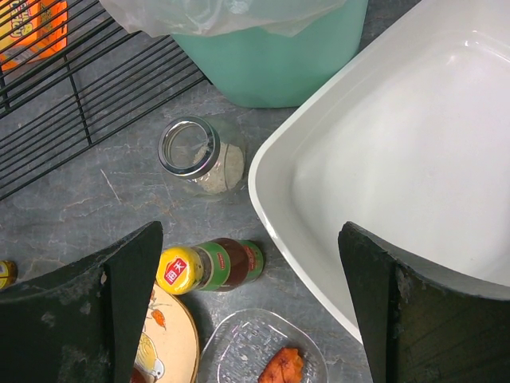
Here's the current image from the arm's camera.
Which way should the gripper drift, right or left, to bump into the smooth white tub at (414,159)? right
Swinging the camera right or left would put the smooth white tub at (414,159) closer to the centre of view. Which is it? right
